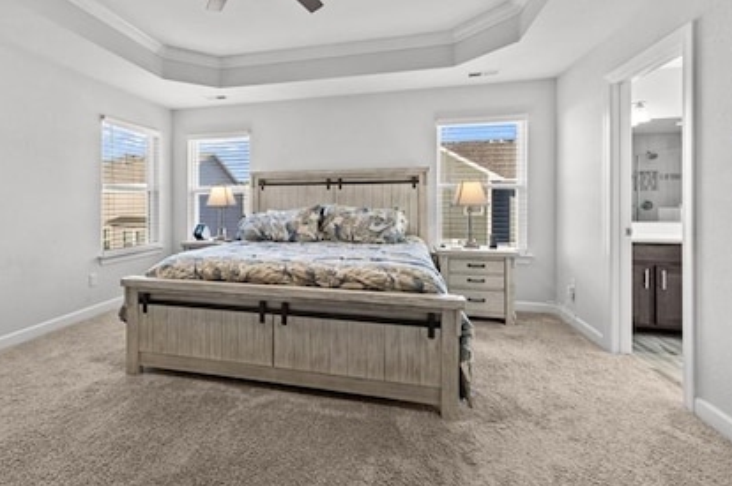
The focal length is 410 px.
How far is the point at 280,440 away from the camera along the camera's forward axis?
2012 mm

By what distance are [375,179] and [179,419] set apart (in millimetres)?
3166

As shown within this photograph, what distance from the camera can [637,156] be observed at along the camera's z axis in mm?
5028

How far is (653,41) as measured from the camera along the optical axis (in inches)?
108

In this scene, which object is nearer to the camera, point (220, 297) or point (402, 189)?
point (220, 297)

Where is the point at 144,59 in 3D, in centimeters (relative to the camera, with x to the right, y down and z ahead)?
(-210, -174, 346)

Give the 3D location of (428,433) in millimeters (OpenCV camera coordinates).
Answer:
(274, 921, 2187)

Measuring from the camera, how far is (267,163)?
4831 millimetres

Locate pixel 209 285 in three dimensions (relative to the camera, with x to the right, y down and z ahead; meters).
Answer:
(-0.99, 0.25, 2.47)

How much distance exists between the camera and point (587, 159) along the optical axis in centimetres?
375

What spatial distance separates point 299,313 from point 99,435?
3.81ft

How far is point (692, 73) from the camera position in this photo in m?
2.43

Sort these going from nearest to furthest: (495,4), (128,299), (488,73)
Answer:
(128,299), (495,4), (488,73)

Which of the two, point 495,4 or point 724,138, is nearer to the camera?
point 724,138

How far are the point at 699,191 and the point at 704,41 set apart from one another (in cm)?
78

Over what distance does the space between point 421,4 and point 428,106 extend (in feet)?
4.64

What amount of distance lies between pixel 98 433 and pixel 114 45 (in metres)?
2.96

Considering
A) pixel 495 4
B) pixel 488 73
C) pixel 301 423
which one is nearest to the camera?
pixel 301 423

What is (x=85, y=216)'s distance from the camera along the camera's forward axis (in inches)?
145

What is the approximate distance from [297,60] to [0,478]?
3881 mm

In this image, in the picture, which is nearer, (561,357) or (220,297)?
(220,297)

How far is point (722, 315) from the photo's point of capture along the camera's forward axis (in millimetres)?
2374

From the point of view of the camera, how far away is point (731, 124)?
222cm
